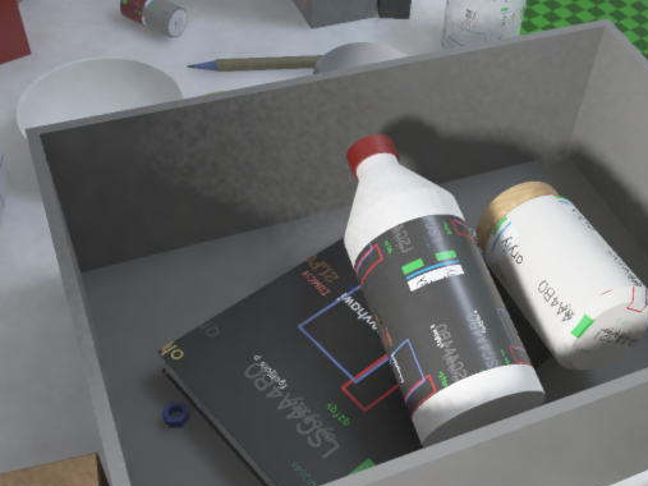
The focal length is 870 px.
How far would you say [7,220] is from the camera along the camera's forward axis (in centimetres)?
60.9

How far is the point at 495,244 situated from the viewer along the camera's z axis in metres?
0.515

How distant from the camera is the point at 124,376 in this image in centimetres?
52.4

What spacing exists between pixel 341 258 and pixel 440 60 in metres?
0.141

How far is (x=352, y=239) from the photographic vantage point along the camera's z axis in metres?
0.489

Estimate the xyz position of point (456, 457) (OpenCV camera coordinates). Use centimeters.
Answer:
(5.7, 9.2, 36.8)

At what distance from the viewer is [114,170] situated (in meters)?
0.524

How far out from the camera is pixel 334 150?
575 mm

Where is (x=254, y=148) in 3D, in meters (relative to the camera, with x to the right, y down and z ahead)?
(-0.043, -0.059, 0.550)

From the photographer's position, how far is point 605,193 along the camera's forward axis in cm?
62.7

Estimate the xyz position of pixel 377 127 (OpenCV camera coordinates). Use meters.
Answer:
(0.036, -0.076, 0.573)

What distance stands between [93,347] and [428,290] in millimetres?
165

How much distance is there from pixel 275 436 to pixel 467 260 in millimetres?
142

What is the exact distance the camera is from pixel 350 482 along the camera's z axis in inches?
13.91

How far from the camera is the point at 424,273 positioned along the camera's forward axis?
1.485 ft
